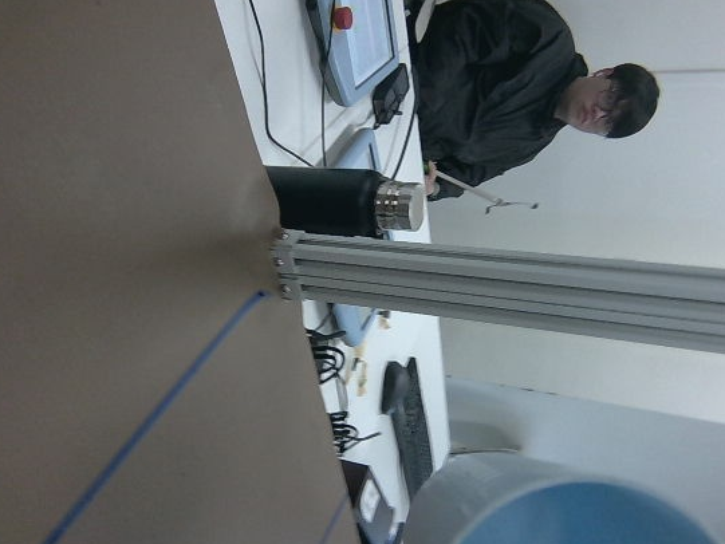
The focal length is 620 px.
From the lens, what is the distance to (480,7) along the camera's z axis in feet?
5.321

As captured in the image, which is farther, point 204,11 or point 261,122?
point 261,122

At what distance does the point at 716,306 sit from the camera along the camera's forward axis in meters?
0.451

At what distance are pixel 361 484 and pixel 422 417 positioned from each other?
18.91 inches

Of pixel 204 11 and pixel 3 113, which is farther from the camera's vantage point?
pixel 204 11

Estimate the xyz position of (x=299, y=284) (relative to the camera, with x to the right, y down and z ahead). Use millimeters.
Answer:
(-60, 12, 598)

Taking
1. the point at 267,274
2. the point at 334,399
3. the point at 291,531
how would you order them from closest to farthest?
the point at 267,274
the point at 291,531
the point at 334,399

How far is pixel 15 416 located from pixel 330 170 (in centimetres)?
37.0

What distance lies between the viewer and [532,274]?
0.492 meters

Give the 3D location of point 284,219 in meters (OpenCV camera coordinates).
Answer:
(-0.079, -0.054, 0.638)

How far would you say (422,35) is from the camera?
5.244 feet

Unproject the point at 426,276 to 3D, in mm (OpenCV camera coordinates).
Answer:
(55, 4, 537)

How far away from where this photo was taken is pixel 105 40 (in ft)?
1.287

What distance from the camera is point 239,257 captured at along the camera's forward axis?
549mm

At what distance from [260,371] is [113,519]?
0.196 meters

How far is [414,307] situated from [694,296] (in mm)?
225

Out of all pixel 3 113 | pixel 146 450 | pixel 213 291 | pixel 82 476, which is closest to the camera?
pixel 3 113

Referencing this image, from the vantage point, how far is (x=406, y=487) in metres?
1.464

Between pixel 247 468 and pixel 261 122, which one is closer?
pixel 247 468

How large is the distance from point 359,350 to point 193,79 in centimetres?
68.6

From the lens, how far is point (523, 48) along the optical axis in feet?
5.302

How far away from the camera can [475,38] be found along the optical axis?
5.249 feet

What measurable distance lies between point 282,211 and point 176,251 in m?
0.179
